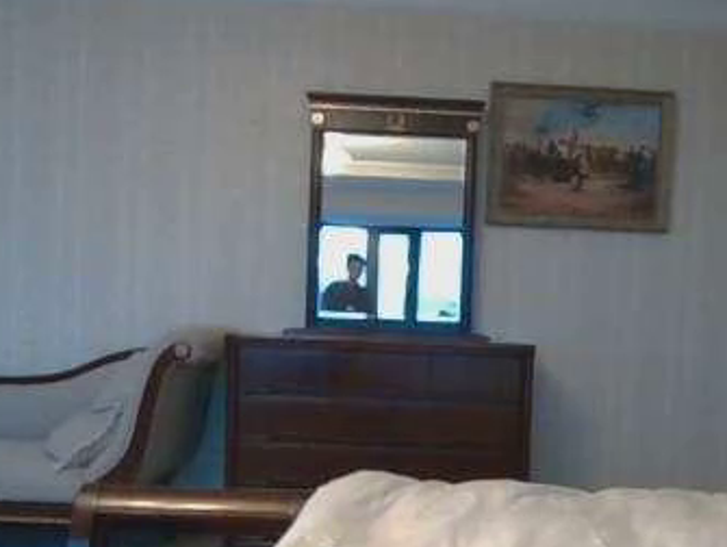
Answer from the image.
<question>What distance separates point (649, 68) from the camera?</question>
<answer>372 cm</answer>
<question>What distance separates point (404, 55) from the camera?</question>
<answer>381 cm</answer>
<question>What distance separates point (643, 109) from the camera?</question>
<answer>371 cm</answer>
<question>What distance separates point (320, 361) from the camera?</question>
<answer>327 cm</answer>
<question>What distance separates point (79, 244) from the camera?</question>
<answer>387 cm</answer>
<question>What distance separates point (515, 361) from the camera?</question>
<answer>320 cm</answer>
<question>How far is point (411, 170) from me, looking through this camera?</question>
<answer>375 cm</answer>
